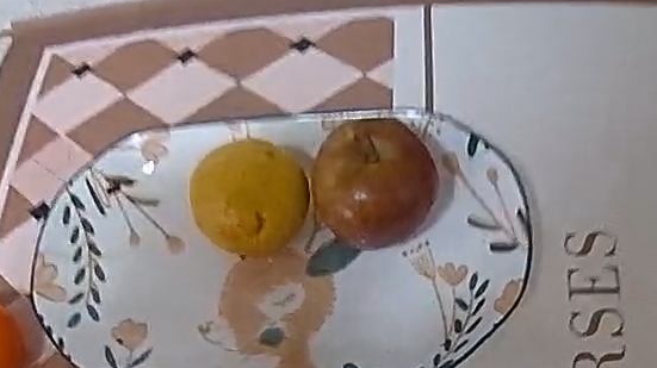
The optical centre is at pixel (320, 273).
Q1. Find the brownish apple in the camera frame (x forward, y right, z up) and report its coordinates in centimeters.
A1. (35.2, 2.6, 4.9)

